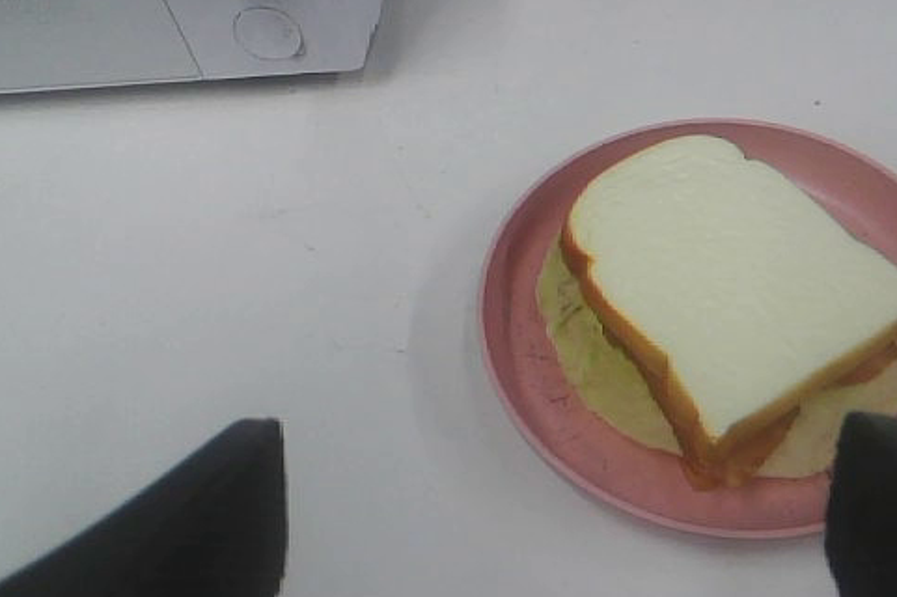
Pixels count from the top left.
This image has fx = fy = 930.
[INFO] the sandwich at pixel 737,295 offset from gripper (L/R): right: 75 millimeters
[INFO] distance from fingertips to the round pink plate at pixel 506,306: 298 millimeters
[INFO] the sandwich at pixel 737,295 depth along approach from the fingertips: 230 millimeters
